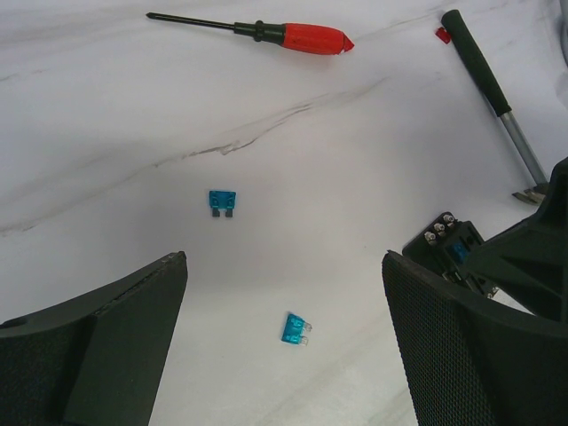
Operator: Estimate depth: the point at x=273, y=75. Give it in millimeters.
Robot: roughly 297 millimeters
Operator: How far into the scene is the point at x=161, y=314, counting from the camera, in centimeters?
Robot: roughly 12.2 centimeters
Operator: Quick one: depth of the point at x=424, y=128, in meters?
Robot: roughly 0.344 meters
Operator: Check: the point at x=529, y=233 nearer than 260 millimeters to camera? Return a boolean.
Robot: true
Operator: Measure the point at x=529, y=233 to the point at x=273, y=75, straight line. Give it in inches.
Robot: roughly 8.8 inches
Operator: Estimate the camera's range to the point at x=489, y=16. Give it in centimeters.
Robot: roughly 44.2 centimeters
